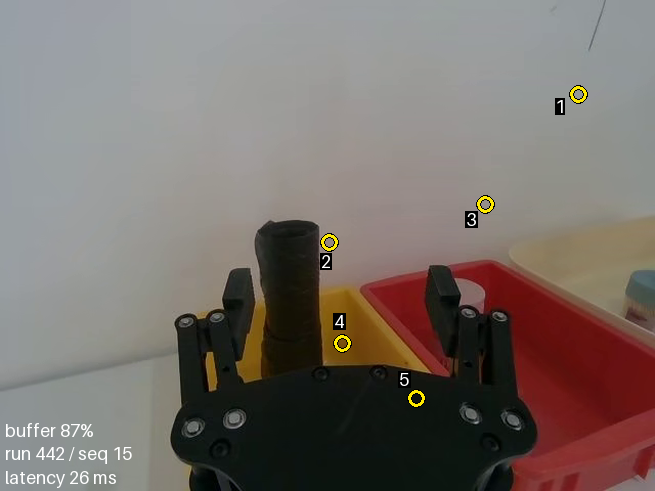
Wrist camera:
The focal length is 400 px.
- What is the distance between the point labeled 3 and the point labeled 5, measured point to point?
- About 454 millimetres.
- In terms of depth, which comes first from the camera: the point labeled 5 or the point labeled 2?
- The point labeled 5, it seems.
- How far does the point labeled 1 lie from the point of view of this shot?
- Its depth is about 496 millimetres.
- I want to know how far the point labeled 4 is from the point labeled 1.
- Best guess: 423 millimetres.
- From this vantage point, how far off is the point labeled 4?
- That's 465 millimetres.
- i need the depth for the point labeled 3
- I'd say 518 millimetres.
